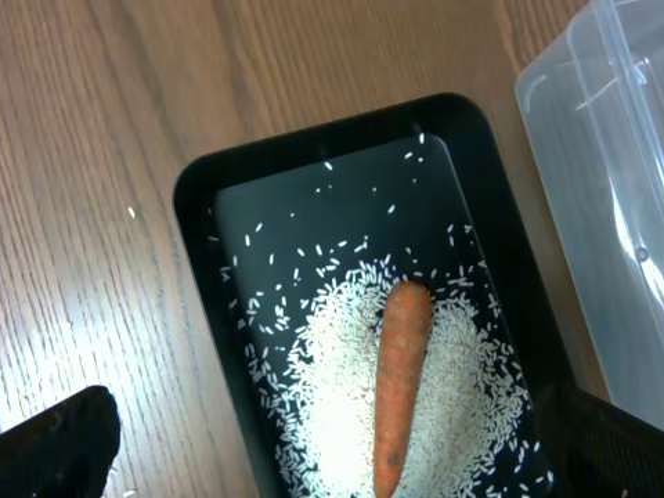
The sideways correction needed to align the end effector with the small orange carrot seen at column 397, row 367 is 4 centimetres right.
Distance from the claw tips to the shallow black tray seen at column 280, row 228 is estimated at 19 centimetres.
The gripper's remaining advance to be level with the small orange carrot seen at column 397, row 367 is 13 centimetres.
